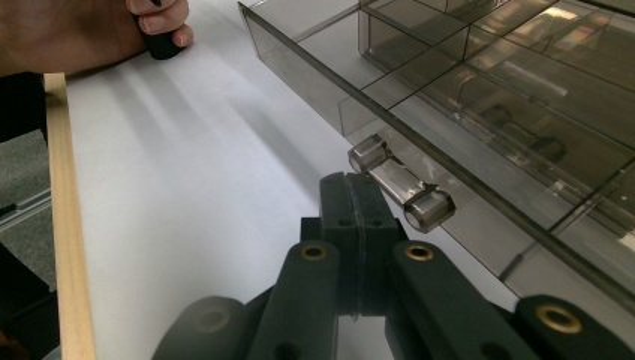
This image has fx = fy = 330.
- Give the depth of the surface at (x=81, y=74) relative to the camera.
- It's about 255 millimetres away.
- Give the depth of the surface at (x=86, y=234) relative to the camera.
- It's about 157 millimetres away.
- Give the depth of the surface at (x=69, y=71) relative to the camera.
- It's about 240 millimetres away.
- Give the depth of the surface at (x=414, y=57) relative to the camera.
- It's about 206 millimetres away.
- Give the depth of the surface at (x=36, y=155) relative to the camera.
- It's about 1322 millimetres away.
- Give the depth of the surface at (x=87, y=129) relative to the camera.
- It's about 209 millimetres away.
